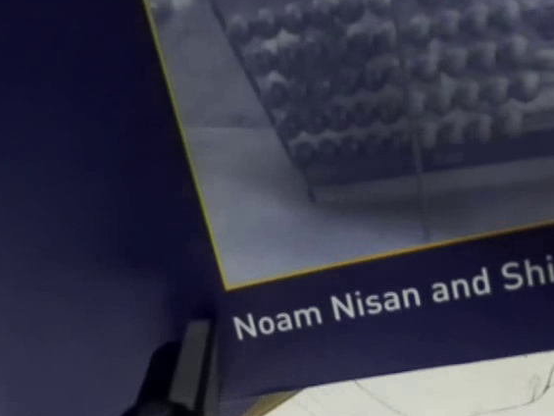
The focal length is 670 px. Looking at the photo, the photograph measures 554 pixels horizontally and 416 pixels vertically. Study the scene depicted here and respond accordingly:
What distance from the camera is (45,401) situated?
165mm

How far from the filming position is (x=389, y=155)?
0.460 feet

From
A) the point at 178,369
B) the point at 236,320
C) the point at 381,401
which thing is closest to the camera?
the point at 178,369

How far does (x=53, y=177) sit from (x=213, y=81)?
43 mm

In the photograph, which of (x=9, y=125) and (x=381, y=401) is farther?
(x=381, y=401)

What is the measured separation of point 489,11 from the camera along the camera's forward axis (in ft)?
0.436

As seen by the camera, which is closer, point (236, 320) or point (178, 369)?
point (178, 369)

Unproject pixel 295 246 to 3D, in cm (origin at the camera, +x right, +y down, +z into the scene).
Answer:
(0.4, 0.9, 14.6)

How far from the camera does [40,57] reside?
0.482 ft

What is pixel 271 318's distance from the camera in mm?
149

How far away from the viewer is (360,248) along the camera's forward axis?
14.4 centimetres

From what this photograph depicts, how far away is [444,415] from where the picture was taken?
0.195 meters

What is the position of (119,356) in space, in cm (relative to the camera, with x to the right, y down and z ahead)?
(-3.8, 3.6, 15.9)

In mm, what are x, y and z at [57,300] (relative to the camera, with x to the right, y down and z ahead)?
(-53, 22, 159)

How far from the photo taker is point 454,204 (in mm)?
139

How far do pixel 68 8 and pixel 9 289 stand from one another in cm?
6.7

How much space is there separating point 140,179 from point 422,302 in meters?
0.067

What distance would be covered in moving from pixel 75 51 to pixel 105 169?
2.5 cm

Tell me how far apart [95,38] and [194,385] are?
2.96 inches

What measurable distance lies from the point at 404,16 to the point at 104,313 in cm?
9.3

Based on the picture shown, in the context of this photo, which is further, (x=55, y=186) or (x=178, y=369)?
(x=55, y=186)

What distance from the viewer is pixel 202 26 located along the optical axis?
140 mm

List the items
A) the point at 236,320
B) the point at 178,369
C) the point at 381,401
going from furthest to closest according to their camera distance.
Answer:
1. the point at 381,401
2. the point at 236,320
3. the point at 178,369
